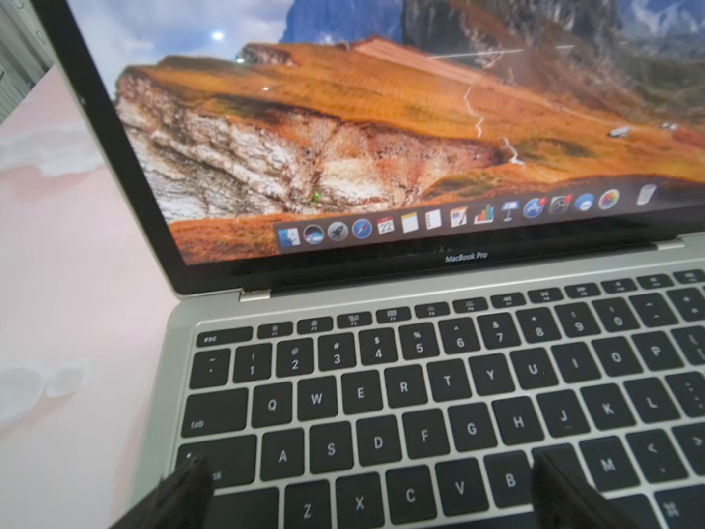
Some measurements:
What vertical offset, in the gripper frame, lies between the laptop at (441, 192) and the gripper's approach axis? Roughly is fine.
Answer: up: 2 in
Identify whether the laptop at (441, 192) is left or right of the gripper in the image.
Answer: right
How far forward, along the gripper's axis, is the laptop at (441, 192) from the tips of the jaws? Roughly is fine.
Answer: 4 in
